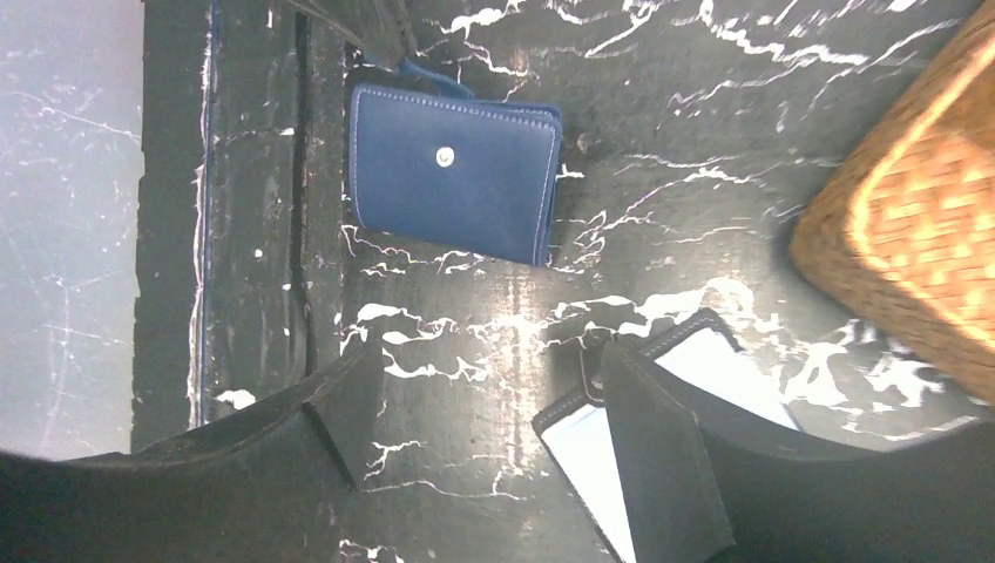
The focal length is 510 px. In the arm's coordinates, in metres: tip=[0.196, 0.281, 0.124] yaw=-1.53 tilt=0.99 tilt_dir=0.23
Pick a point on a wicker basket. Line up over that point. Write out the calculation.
Wicker basket: pixel (893, 243)
Going straight down, the gripper lands at: (552, 343)
Gap right in the picture ≈ 0.150 m
Gap up in the picture ≈ 0.043 m
Picture right, in the arm's axes = (cos(yaw), sin(yaw)) = (cos(-1.53), sin(-1.53)) = (0.041, -0.999)
Picture up, in the arm's axes = (-sin(yaw), cos(yaw)) = (0.999, 0.041)
Move = gap right * picture right + gap up * picture up = 0.150 * (0.041, -0.999) + 0.043 * (0.999, 0.041) = (0.049, -0.148) m
Goal = tip + move = (0.196, 0.281) + (0.049, -0.148) = (0.245, 0.133) m
Length of the move = sqrt(0.049^2 + (-0.148)^2) = 0.156 m
Already lined up (within 0.02 m)? 0.156 >= 0.02, so no
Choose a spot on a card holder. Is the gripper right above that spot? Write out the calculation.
Card holder: pixel (454, 155)
Going straight down, the gripper lands at: (552, 343)
Gap right in the picture ≈ -0.036 m
Gap up in the picture ≈ 0.087 m
Picture right, in the arm's axes = (cos(yaw), sin(yaw)) = (cos(-1.53), sin(-1.53)) = (0.041, -0.999)
Picture up, in the arm's axes = (-sin(yaw), cos(yaw)) = (0.999, 0.041)
Move = gap right * picture right + gap up * picture up = -0.036 * (0.041, -0.999) + 0.087 * (0.999, 0.041) = (0.085, 0.040) m
Goal = tip + move = (0.196, 0.281) + (0.085, 0.040) = (0.281, 0.321) m
Length of the move = sqrt(0.085^2 + 0.040^2) = 0.094 m
Lined up (within 0.02 m)? 0.094 >= 0.02, so no
